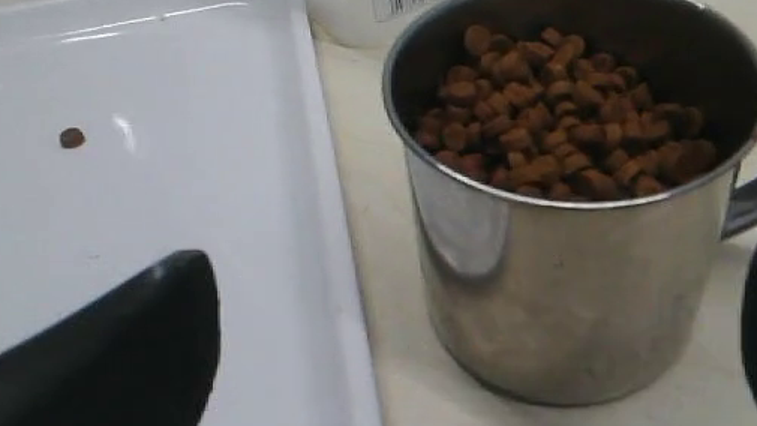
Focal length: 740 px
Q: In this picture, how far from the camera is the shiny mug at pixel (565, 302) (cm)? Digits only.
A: 15.6
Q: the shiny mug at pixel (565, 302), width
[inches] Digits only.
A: 3.5
